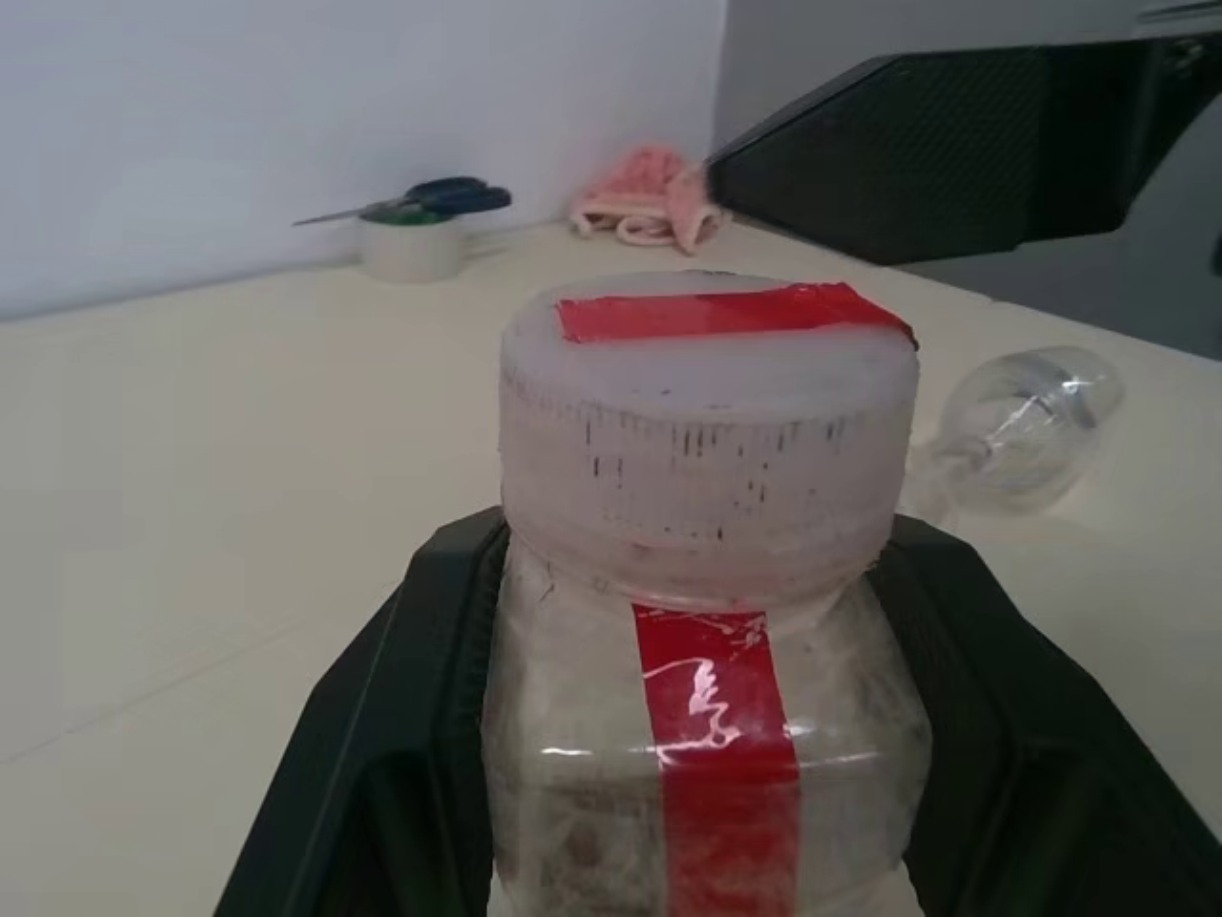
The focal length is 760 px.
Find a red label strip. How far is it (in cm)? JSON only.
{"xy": [732, 793], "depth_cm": 6.0}
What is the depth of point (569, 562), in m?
0.066
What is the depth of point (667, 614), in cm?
6.7
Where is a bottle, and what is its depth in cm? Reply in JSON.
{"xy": [707, 726], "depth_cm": 6.1}
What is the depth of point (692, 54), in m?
0.829
